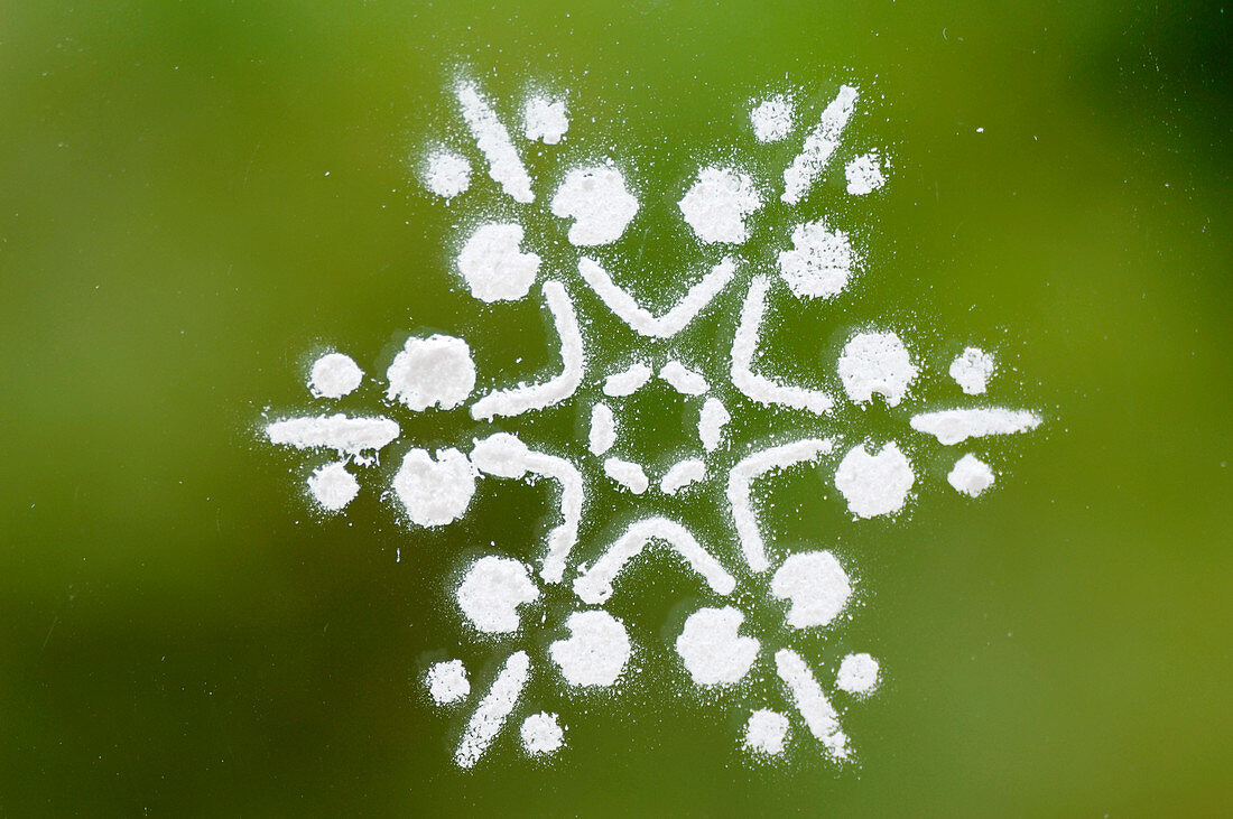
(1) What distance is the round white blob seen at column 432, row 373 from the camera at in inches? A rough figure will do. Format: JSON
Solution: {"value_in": 7}
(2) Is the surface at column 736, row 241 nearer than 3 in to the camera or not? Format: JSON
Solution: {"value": false}
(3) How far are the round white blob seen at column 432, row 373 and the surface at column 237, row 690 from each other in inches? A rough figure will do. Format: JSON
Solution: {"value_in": 3}
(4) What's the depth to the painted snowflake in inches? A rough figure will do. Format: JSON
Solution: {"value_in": 8}
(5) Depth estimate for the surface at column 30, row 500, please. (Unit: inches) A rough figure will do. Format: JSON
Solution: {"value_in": 7}
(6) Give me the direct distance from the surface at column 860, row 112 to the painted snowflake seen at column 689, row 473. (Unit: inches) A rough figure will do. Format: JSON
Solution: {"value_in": 3}
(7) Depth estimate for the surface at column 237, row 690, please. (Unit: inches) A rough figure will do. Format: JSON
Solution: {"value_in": 8}
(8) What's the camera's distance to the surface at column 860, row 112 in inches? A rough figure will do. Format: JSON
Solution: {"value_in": 8}
